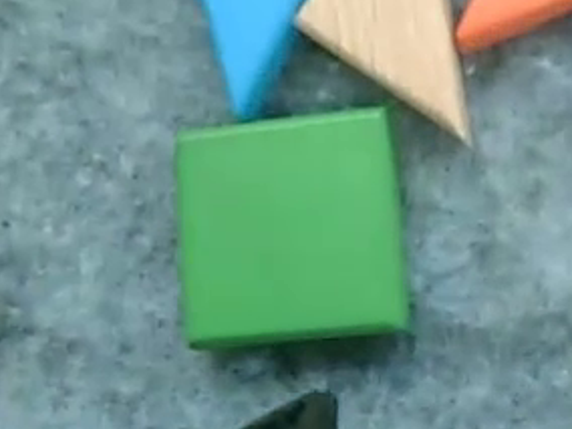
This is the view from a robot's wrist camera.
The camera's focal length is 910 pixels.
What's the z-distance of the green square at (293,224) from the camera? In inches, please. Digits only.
5.5
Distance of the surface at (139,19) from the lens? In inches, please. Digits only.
6.4
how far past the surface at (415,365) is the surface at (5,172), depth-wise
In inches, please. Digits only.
1.0
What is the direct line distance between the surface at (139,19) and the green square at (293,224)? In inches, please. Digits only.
1.9
